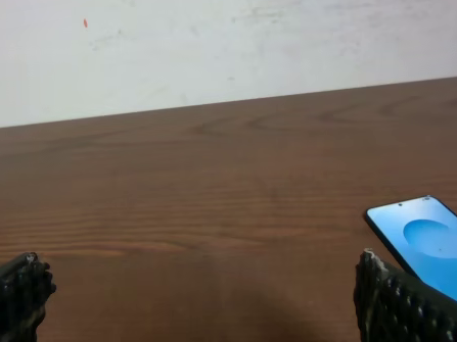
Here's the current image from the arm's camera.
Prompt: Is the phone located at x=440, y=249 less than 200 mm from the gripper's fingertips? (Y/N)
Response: N.

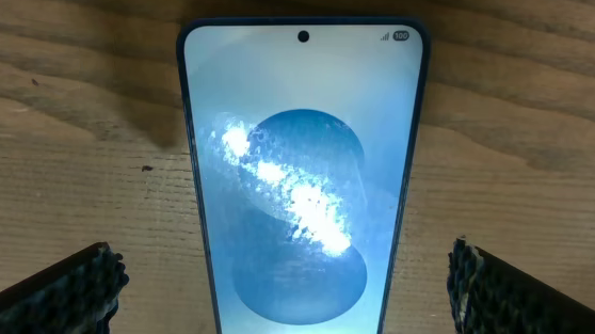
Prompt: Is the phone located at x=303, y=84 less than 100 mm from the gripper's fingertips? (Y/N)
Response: Y.

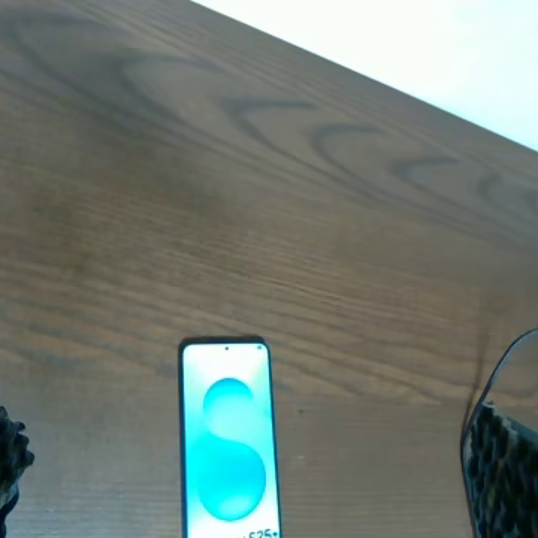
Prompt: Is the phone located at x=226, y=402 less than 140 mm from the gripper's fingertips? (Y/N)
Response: N.

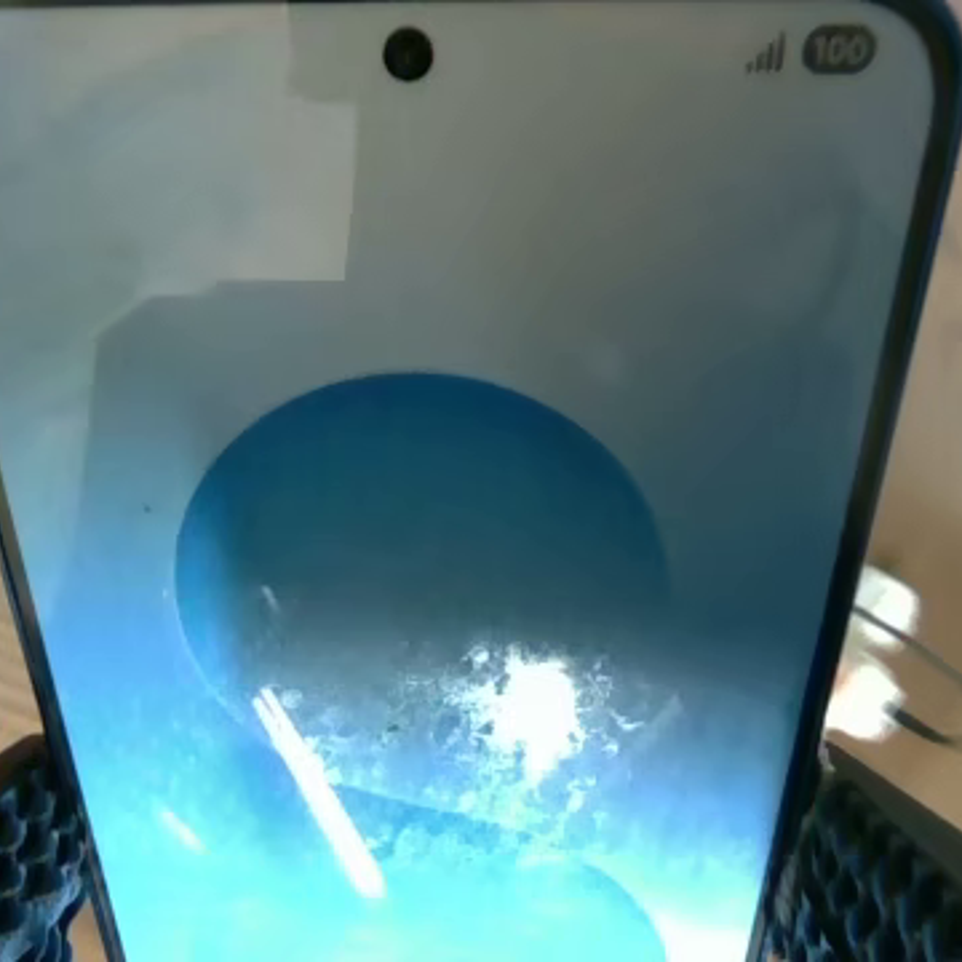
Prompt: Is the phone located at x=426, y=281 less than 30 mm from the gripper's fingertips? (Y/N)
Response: N.

